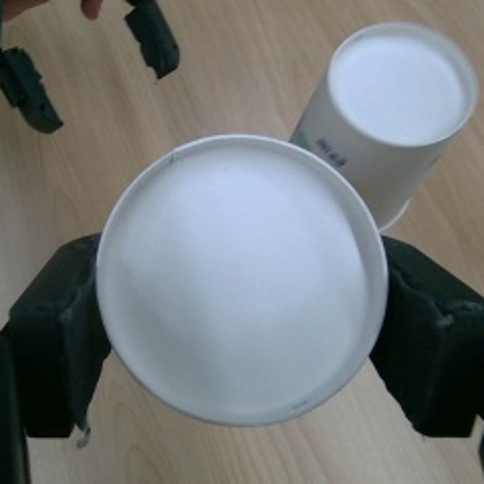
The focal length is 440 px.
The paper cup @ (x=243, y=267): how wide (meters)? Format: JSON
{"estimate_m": 0.055}
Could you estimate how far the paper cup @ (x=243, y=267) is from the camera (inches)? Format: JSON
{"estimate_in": 3.3}
